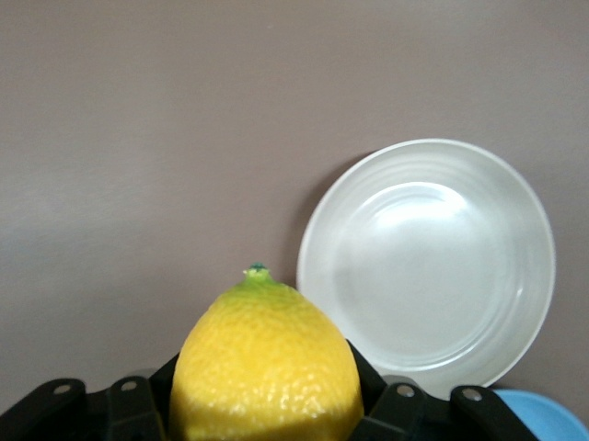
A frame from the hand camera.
Question: At what distance from the camera does the point at (170,363) appear, in cm? Tell me briefly.
Answer: Maybe 12.8 cm.

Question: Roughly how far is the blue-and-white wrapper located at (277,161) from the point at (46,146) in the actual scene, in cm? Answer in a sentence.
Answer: I'd need a view that shows the blue-and-white wrapper, and this one doesn't.

